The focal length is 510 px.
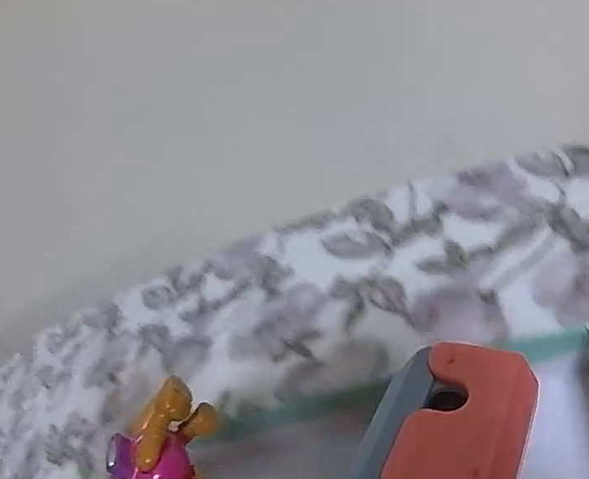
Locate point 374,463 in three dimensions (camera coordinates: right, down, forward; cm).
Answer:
(1.8, 5.3, 11.2)

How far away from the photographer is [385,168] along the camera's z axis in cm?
39.8

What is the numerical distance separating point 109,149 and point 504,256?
0.35 m

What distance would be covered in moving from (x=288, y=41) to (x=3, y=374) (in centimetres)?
60.1

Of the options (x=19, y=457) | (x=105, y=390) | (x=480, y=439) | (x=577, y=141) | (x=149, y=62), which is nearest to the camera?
(x=480, y=439)

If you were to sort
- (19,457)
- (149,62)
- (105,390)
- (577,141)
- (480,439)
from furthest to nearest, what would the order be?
(19,457) → (105,390) → (149,62) → (577,141) → (480,439)

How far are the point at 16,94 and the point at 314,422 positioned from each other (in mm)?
416

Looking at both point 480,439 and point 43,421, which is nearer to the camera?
point 480,439

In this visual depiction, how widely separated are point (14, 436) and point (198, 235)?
31.2cm

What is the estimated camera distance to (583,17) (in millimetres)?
282

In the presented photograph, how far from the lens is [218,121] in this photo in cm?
40.9

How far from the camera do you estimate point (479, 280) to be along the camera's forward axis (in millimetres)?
268

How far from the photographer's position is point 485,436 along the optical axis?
10.7 cm

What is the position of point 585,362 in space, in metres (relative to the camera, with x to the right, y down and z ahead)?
(0.123, 0.048, 0.187)

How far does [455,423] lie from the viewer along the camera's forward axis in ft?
0.37

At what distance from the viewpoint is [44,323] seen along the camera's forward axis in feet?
2.20

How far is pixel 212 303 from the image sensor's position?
40.7 centimetres

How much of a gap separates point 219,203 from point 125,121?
0.379 ft

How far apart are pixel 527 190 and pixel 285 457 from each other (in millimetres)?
218

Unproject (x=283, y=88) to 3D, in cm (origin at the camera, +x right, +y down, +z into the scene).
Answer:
(-1.2, -11.5, 37.8)

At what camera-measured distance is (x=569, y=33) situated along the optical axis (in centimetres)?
29.3

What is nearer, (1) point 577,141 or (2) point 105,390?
(1) point 577,141

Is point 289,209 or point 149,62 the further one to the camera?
point 289,209
